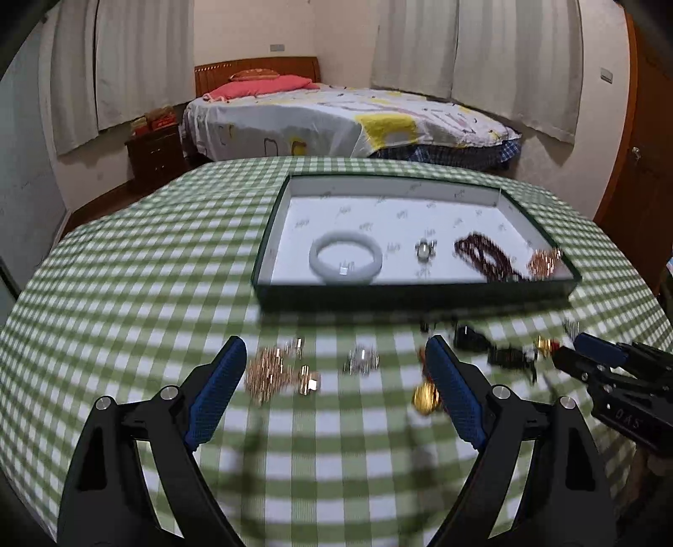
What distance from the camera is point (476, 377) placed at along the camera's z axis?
0.078 meters

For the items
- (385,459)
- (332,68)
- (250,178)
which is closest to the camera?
(385,459)

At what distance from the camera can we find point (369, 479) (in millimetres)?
111

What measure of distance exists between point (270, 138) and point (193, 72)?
5.565 feet

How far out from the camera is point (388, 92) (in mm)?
1614

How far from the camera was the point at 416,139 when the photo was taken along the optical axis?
654mm

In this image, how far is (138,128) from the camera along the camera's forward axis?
1361 millimetres

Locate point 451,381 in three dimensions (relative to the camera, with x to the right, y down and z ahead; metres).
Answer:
(0.042, 0.040, 0.082)

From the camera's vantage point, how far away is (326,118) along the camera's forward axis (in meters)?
0.589

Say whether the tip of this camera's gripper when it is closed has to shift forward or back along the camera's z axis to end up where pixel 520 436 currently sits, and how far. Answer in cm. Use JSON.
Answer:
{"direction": "back", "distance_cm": 8.3}

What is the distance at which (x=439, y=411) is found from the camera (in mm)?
142

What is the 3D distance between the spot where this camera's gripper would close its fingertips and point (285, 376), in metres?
0.057

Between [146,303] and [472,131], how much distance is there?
4.219 feet

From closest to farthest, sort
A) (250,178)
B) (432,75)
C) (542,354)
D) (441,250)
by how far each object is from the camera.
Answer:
(542,354) < (441,250) < (250,178) < (432,75)

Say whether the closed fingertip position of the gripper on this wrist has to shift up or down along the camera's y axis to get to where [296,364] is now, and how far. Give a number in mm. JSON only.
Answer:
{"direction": "down", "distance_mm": 29}

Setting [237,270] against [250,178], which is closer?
[237,270]

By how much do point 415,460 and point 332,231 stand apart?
23.5 centimetres

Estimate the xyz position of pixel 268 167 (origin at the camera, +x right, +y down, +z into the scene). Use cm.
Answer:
(-14.3, -21.9, 50.3)

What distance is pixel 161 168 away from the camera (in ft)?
5.258

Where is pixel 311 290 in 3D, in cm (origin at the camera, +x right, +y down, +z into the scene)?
(-1.7, 1.4, 18.0)

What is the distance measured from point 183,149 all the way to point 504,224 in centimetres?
244.3

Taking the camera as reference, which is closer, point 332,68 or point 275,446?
point 275,446

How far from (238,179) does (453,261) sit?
1.340 ft

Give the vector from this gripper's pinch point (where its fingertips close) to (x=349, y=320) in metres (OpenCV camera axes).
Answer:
(0.010, 0.003, 0.068)

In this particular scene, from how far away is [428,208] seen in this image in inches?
13.18

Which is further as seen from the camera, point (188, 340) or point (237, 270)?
point (237, 270)

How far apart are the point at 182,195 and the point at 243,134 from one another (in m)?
0.721
